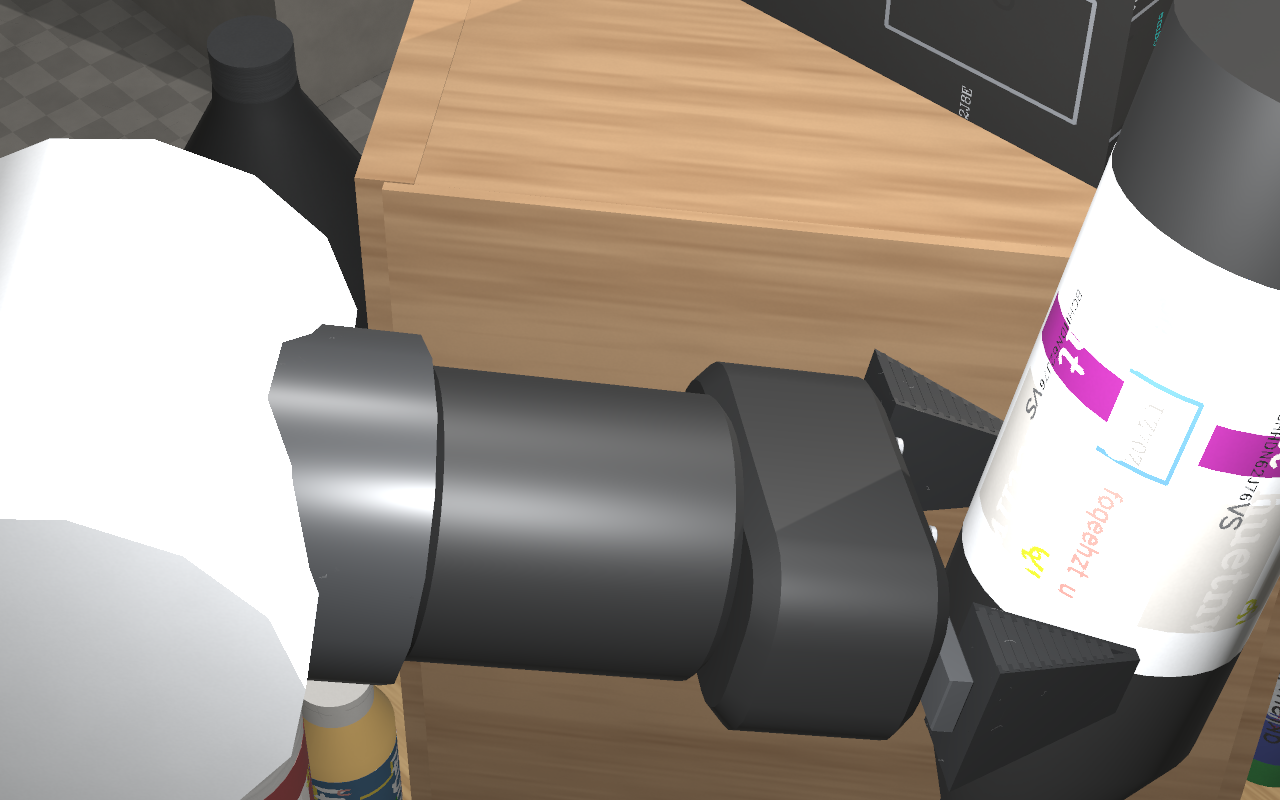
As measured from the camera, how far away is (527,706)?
35.75 inches

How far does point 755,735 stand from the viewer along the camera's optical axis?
2.958 ft

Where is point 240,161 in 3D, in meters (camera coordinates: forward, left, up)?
(0.882, 0.141, 0.084)

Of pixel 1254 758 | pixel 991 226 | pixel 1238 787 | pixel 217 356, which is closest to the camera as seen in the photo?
pixel 217 356

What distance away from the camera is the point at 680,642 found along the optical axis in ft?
1.884

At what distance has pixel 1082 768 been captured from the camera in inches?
24.28

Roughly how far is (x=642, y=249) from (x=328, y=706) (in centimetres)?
28.0

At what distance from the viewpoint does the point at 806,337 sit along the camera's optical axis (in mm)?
759

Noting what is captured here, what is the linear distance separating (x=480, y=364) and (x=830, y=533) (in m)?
0.240

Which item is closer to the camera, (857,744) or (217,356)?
(217,356)

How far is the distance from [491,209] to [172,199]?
192 mm

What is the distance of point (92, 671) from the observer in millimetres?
520

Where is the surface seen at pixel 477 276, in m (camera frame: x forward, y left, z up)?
(0.759, 0.049, 0.038)

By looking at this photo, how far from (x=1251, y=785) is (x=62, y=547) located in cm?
66.7

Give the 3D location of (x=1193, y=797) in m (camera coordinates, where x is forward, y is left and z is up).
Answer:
(0.892, -0.198, -0.142)

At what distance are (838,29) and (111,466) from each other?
1.157 ft

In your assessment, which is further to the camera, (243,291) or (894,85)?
(894,85)

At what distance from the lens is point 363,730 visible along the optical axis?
3.130ft

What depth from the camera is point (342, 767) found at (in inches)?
37.59

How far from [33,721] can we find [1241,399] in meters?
0.272

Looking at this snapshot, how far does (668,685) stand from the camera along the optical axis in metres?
0.888

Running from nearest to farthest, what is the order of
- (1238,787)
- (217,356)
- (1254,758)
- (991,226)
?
(217,356) < (991,226) < (1238,787) < (1254,758)

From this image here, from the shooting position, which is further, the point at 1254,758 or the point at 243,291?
the point at 1254,758
